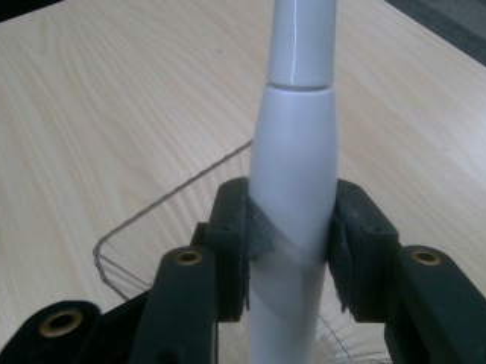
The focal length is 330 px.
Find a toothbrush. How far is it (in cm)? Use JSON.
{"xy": [293, 163], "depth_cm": 8.1}
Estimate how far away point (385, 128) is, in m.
0.291
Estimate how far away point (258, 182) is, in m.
0.087
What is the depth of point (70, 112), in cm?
30.8
